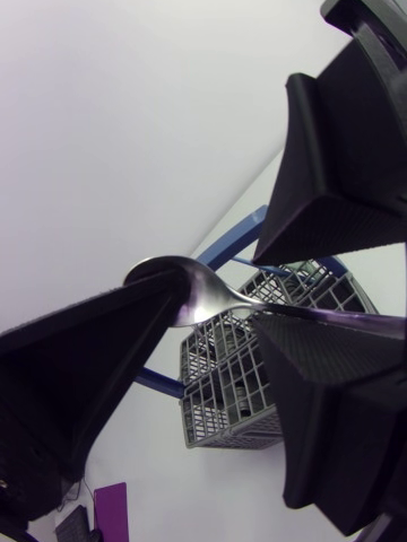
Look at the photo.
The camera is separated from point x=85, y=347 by seven centimetres.
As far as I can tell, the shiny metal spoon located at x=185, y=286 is eleven centimetres from the camera.
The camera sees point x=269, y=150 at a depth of sixty-five centimetres.
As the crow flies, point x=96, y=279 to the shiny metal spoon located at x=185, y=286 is seventy-six centimetres.
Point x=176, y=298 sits ten centimetres from the camera.
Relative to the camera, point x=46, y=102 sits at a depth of forty-seven centimetres.
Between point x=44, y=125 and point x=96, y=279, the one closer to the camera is point x=44, y=125.
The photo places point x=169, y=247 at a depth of seventy-seven centimetres.
